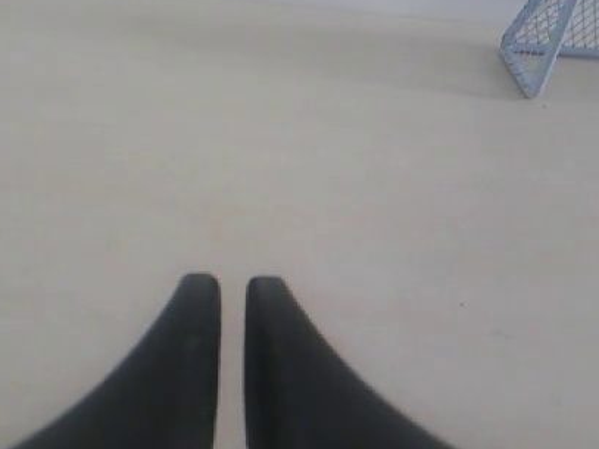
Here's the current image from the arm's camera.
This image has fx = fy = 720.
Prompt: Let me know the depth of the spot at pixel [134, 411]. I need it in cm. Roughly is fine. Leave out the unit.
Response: 8

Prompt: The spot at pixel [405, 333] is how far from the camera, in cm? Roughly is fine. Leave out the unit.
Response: 36

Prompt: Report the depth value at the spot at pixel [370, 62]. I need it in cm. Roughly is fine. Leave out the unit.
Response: 59

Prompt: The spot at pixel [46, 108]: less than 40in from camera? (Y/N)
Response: Y

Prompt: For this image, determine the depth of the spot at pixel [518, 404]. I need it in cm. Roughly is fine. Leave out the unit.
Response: 34

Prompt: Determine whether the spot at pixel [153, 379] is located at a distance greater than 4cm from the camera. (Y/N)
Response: Y

